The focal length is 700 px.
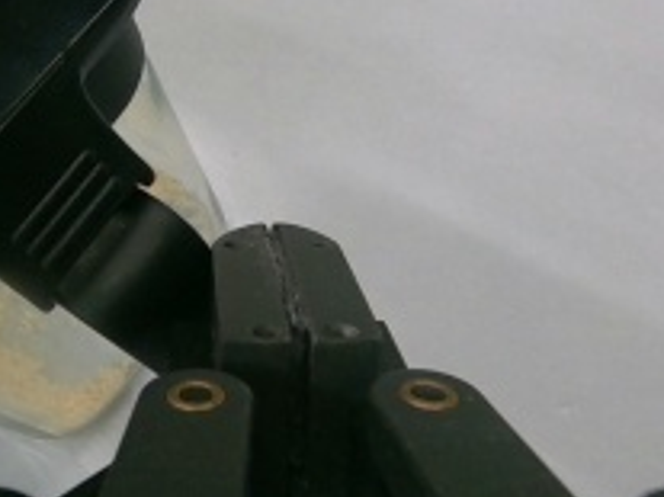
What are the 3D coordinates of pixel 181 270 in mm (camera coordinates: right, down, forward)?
(-20, 3, 90)

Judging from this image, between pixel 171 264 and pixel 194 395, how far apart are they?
2.3 centimetres

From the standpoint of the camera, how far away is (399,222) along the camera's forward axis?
0.168m

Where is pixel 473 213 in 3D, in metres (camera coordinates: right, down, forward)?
(0.031, -0.008, 0.167)

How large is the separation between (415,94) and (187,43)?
0.068 metres

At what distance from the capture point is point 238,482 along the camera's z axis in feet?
0.190

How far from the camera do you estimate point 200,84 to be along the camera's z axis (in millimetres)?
193

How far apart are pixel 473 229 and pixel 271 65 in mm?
72

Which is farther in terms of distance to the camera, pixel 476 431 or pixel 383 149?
pixel 383 149

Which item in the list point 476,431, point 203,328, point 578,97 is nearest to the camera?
point 476,431

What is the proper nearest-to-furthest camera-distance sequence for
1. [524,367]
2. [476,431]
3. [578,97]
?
[476,431], [524,367], [578,97]

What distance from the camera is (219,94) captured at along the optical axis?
190mm

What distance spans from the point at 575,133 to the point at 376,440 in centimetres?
12.3

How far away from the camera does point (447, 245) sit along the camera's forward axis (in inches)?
6.46

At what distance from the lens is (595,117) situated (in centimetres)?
17.4

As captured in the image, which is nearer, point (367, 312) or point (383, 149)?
point (367, 312)

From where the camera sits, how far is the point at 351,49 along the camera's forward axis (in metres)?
0.191

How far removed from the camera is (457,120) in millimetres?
178

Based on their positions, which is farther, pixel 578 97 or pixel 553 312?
pixel 578 97

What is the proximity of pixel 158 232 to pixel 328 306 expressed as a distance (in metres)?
0.023

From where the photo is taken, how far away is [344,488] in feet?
0.261

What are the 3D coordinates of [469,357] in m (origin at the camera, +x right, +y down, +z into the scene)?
(0.028, 0.023, 0.153)

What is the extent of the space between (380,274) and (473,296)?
0.067ft
